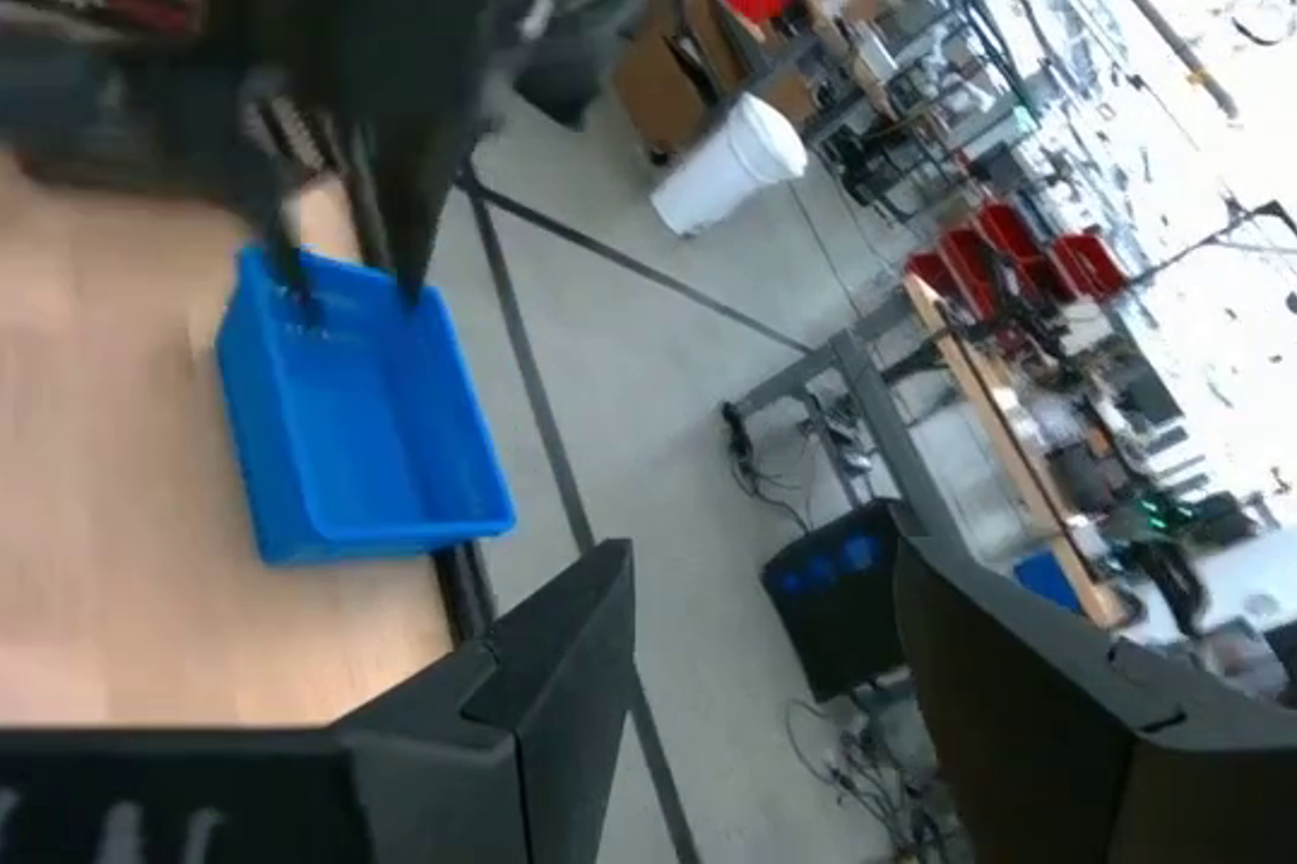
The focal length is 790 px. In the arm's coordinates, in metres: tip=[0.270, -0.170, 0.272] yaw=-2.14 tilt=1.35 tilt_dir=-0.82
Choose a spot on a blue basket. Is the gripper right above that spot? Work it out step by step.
Blue basket: at (374, 477)
Where the gripper would land: below the image
Gap right in the image: about 0.025 m
Gap up in the image: about 0.232 m
Image right, in the arm's axes = (cos(yaw), sin(yaw)) = (cos(-2.14), sin(-2.14)) = (-0.539, -0.842)
Image up, in the arm's axes = (-sin(yaw), cos(yaw)) = (0.842, -0.539)
Move = gap right * image right + gap up * image up = 0.025 * (-0.539, -0.842) + 0.232 * (0.842, -0.539) = (0.182, -0.146) m
Target = tip + move = (0.270, -0.170) + (0.182, -0.146) = (0.452, -0.316) m
Length of the move = sqrt(0.182^2 + (-0.146)^2) = 0.233 m
Lined up (within 0.02 m)? 0.233 >= 0.02, so no
